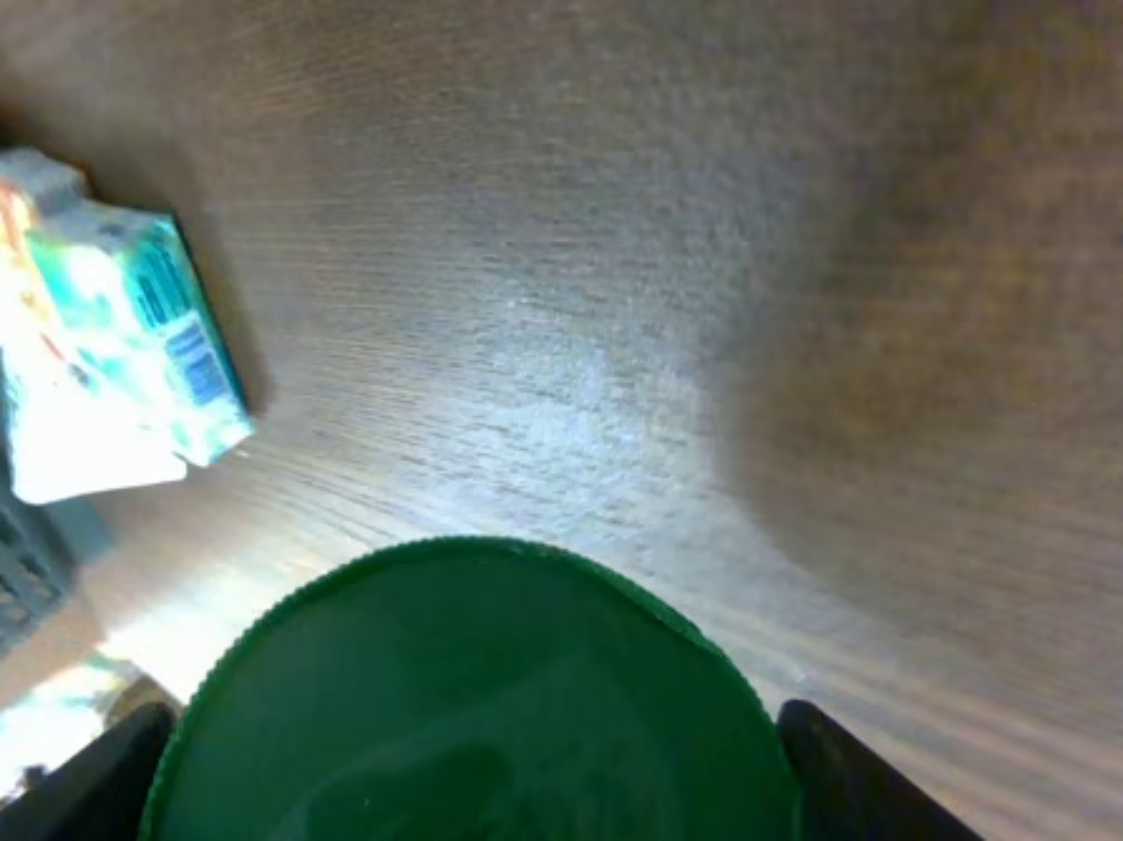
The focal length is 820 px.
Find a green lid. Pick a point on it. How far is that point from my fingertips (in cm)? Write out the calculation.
Where the fingertips would meet: pixel (464, 751), depth ≈ 9.5 cm
Green lid: pixel (477, 733), depth ≈ 7.5 cm
Ahead = object depth - fingertip depth = 7.5 - 9.5 = -2.0 cm
Right of the fingertips ≈ 0.1 cm
Down from the fingertips ≈ -0.9 cm
Distance = sqrt(ahead^2 + right^2 + down^2) = sqrt((-2.0)^2 + 0.1^2 + (-0.9)^2) = 2.2 cm
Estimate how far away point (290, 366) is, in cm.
23.4
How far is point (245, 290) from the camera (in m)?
0.229
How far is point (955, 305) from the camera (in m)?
0.098
